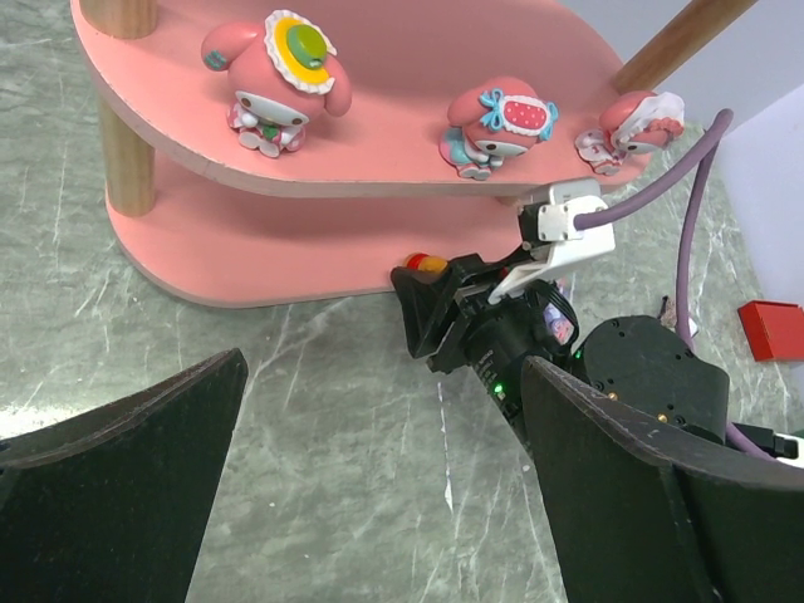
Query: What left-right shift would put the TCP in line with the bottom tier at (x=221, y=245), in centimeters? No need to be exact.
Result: left: 13
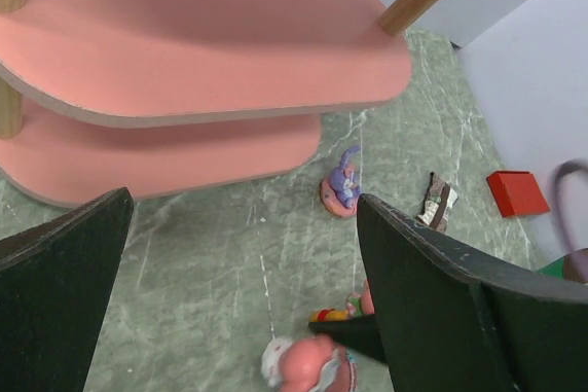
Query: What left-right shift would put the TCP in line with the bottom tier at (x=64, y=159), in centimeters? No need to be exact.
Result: left: 18
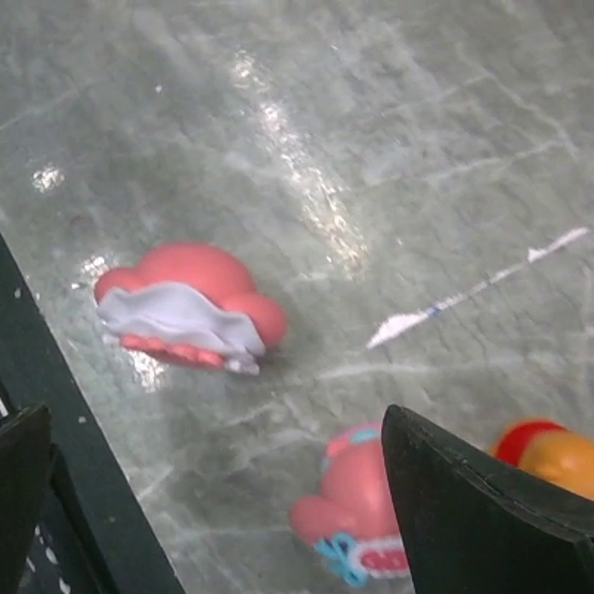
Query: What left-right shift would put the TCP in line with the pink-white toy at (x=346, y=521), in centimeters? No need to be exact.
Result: right: 4
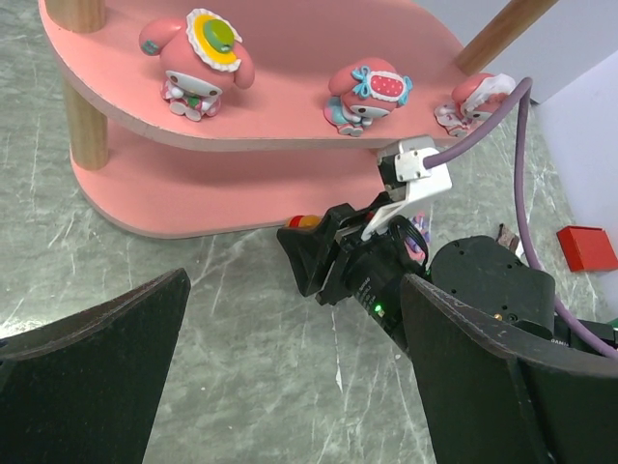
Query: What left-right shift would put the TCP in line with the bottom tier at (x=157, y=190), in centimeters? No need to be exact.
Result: left: 15
